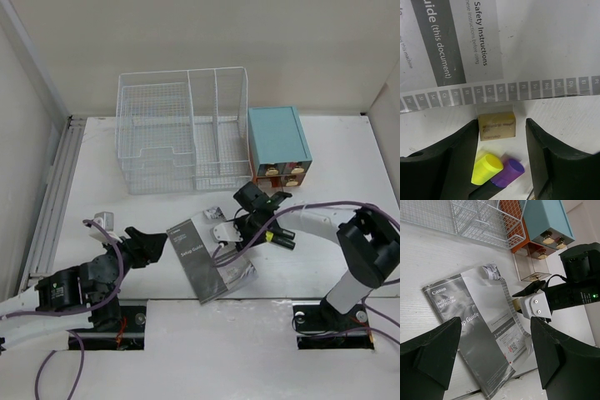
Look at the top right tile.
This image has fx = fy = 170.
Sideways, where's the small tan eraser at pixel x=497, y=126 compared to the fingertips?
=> left 0.4 centimeters
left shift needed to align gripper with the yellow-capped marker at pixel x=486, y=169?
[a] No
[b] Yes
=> [b]
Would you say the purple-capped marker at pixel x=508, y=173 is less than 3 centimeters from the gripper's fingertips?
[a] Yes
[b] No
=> [b]
